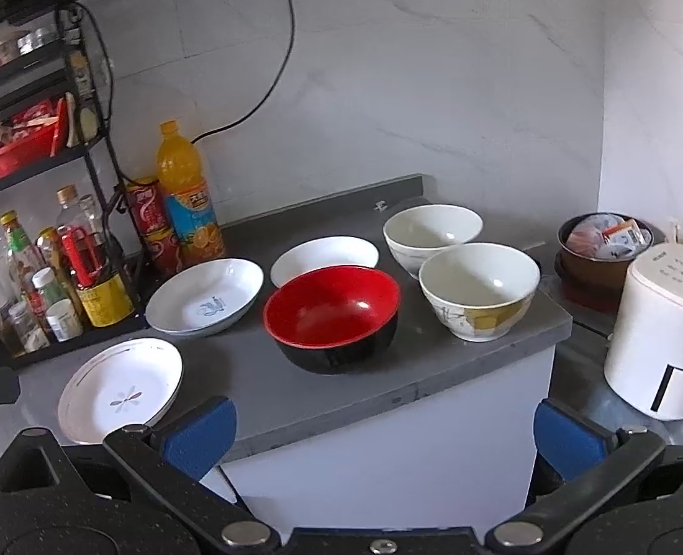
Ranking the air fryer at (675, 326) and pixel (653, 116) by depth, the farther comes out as pixel (653, 116).
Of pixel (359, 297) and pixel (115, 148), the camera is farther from pixel (115, 148).
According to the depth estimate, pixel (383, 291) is 57.3 cm from the camera.
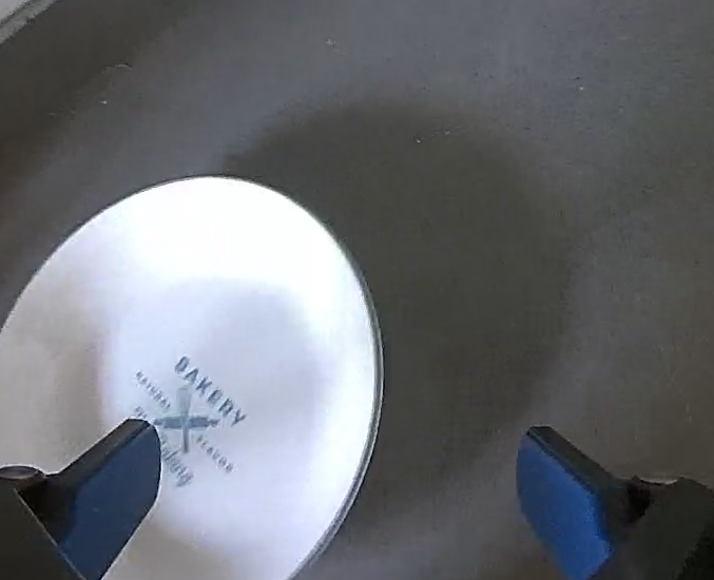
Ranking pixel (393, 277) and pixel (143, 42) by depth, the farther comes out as pixel (143, 42).
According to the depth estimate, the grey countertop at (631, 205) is 26.0 cm from the camera.
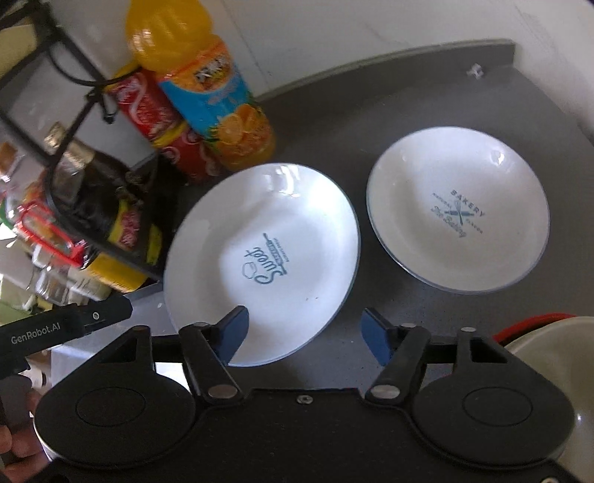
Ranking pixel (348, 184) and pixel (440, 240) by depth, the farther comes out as pixel (348, 184).
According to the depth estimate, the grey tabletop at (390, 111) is 31.7 cm from the camera.
